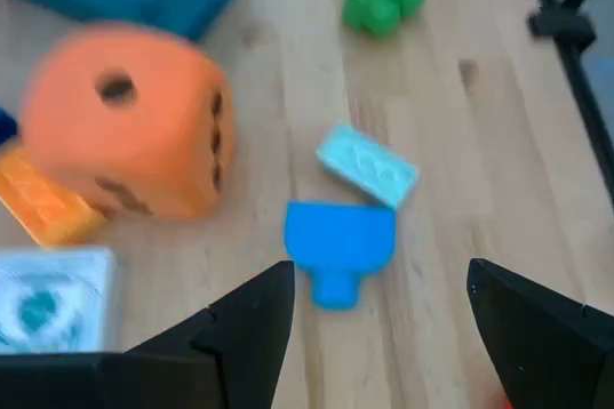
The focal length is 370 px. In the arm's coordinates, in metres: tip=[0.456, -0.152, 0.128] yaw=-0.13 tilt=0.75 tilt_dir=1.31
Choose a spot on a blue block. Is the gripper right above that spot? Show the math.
Blue block: at (341, 245)
Spot straight below the gripper: (341, 313)
Gap right in the image ≈ -0.002 m
Gap up in the image ≈ 0.036 m
Image right, in the arm's axes = (cos(yaw), sin(yaw)) = (cos(-0.13), sin(-0.13)) = (0.992, -0.130)
Image up, in the arm's axes = (-sin(yaw), cos(yaw)) = (0.130, 0.992)
Move = gap right · image right + gap up · image up = -0.002 · (0.992, -0.130) + 0.036 · (0.130, 0.992) = (0.003, 0.036) m
Goal = tip + move = (0.456, -0.152) + (0.003, 0.036) = (0.459, -0.116) m
Distance to move = √(0.003² + 0.036²) = 0.036 m
Lined up (within 0.02 m)? 0.036 ≥ 0.02, so no
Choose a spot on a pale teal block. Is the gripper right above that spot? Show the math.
Pale teal block: at (366, 166)
Spot straight below the gripper: (341, 313)
Gap right in the image ≈ 0.017 m
Gap up in the image ≈ 0.096 m
Image right, in the arm's axes = (cos(yaw), sin(yaw)) = (cos(-0.13), sin(-0.13)) = (0.992, -0.130)
Image up, in the arm's axes = (-sin(yaw), cos(yaw)) = (0.130, 0.992)
Move = gap right · image right + gap up · image up = 0.017 · (0.992, -0.130) + 0.096 · (0.130, 0.992) = (0.029, 0.093) m
Goal = tip + move = (0.456, -0.152) + (0.029, 0.093) = (0.485, -0.059) m
Distance to move = √(0.029² + 0.093²) = 0.097 m
Lined up (within 0.02 m)? 0.097 ≥ 0.02, so no
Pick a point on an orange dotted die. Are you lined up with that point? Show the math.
Orange dotted die: at (130, 118)
Spot straight below the gripper: (341, 313)
Gap right in the image ≈ -0.104 m
Gap up in the image ≈ 0.079 m
Image right, in the arm's axes = (cos(yaw), sin(yaw)) = (cos(-0.13), sin(-0.13)) = (0.992, -0.130)
Image up, in the arm's axes = (-sin(yaw), cos(yaw)) = (0.130, 0.992)
Move = gap right · image right + gap up · image up = -0.104 · (0.992, -0.130) + 0.079 · (0.130, 0.992) = (-0.093, 0.092) m
Goal = tip + move = (0.456, -0.152) + (-0.093, 0.092) = (0.363, -0.060) m
Distance to move = √((-0.093)² + 0.092²) = 0.131 m
Lined up (within 0.02 m)? 0.131 ≥ 0.02, so no
